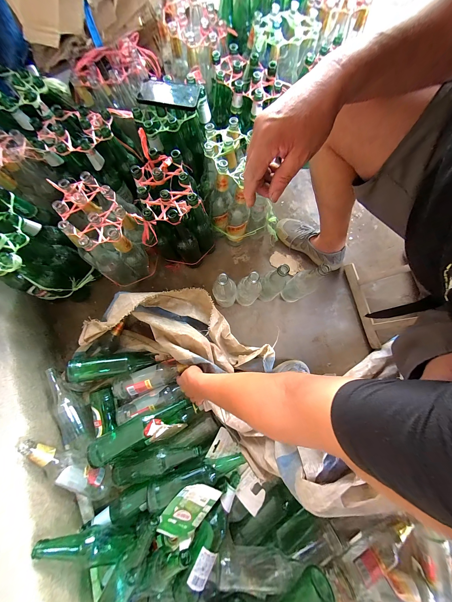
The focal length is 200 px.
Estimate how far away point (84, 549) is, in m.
0.45
